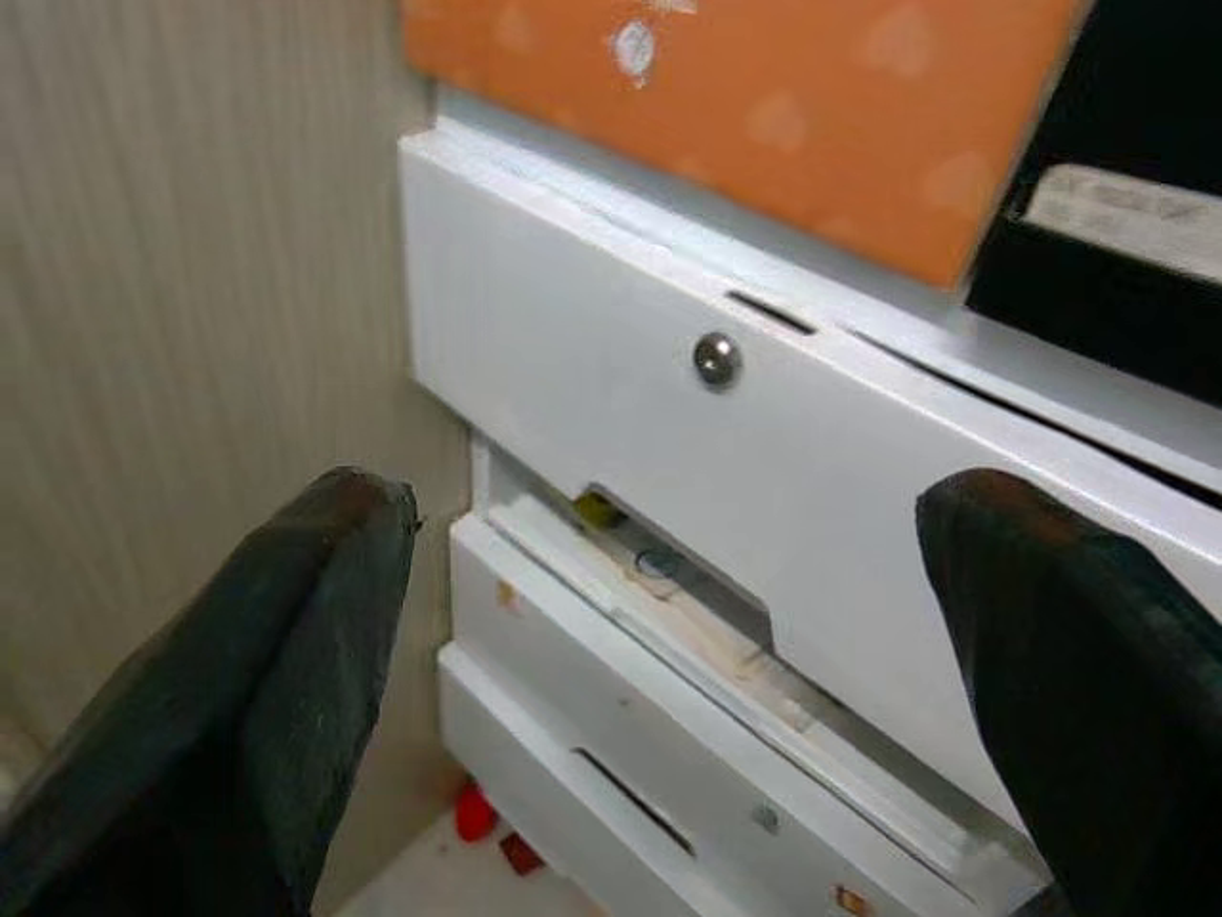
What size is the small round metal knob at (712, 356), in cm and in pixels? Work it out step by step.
Real size ~ 1.9 cm
Edges: (697, 341), (735, 379)
Size in pixels = sqrt((735 - 697)**2 + (379 - 341)**2) = 54 px
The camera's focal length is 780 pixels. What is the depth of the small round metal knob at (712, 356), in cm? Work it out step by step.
Distance = focal length * real size / size in pixels = 780 * 1.9 / 54 = 27.4 cm
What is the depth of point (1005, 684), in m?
0.08
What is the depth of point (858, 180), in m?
0.23
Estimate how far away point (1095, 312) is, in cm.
20.3
